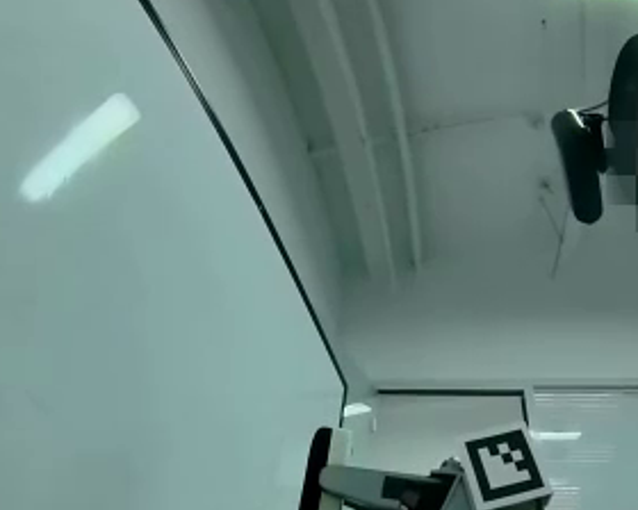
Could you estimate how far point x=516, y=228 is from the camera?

Point x=516, y=228 sits about 265.0 centimeters away.

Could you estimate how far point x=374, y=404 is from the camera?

Point x=374, y=404 sits about 202.7 centimeters away.

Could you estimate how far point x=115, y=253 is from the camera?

Point x=115, y=253 sits about 27.4 centimeters away.

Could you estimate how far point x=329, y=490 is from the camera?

Point x=329, y=490 sits about 24.6 centimeters away.

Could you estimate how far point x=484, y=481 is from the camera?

Point x=484, y=481 sits about 21.5 centimeters away.

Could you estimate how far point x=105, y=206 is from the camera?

Point x=105, y=206 sits about 27.7 centimeters away.

